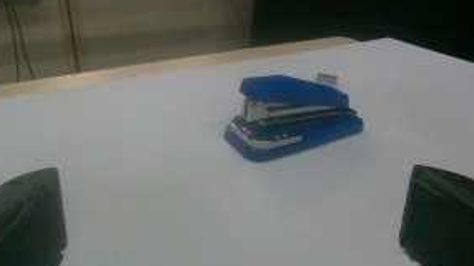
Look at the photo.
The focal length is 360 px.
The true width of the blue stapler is 63 millimeters.
